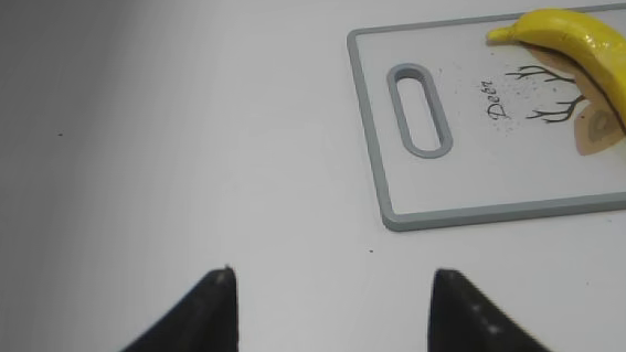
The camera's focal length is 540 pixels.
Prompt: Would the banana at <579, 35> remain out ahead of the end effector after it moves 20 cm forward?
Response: Yes.

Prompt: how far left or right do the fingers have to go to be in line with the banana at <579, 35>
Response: Right 213 mm.

